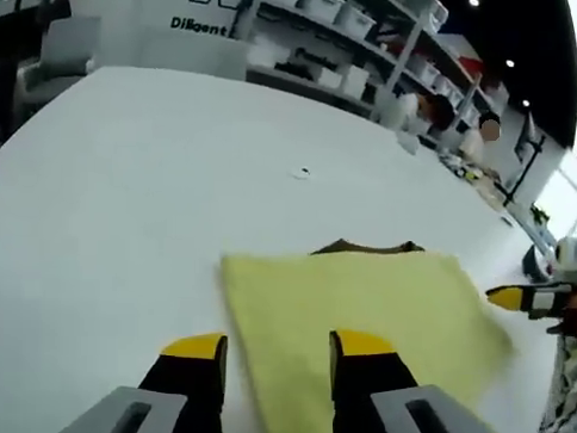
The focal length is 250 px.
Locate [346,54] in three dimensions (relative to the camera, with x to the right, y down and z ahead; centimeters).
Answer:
(68.1, -185.2, 241.5)

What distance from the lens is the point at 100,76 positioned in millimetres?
467

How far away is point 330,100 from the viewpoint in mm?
2665

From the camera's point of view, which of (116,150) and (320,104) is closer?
(116,150)

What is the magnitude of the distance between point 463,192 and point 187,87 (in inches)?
40.39

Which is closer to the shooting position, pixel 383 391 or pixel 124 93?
pixel 383 391

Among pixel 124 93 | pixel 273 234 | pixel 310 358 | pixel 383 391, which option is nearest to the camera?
pixel 383 391

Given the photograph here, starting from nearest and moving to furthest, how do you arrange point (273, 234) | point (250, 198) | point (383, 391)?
1. point (383, 391)
2. point (273, 234)
3. point (250, 198)

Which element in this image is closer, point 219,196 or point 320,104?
point 219,196

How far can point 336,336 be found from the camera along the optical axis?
0.327 ft

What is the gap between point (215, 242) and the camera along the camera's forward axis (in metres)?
0.22

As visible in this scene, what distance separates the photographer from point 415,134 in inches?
64.34

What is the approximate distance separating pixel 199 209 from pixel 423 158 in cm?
102.9

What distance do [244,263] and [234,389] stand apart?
0.10 meters

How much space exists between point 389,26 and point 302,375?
344.3 centimetres

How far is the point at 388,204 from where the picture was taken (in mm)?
419

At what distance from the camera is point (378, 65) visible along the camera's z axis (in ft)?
8.45

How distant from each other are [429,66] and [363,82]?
0.99 metres

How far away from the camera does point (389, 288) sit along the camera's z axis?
0.25 metres

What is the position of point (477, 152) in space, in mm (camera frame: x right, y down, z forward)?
(1741, -595, 1790)

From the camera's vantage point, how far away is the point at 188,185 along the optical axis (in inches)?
10.31

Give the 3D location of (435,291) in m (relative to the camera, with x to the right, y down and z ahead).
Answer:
(0.187, 0.093, 0.271)

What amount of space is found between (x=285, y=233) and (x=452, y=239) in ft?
1.24
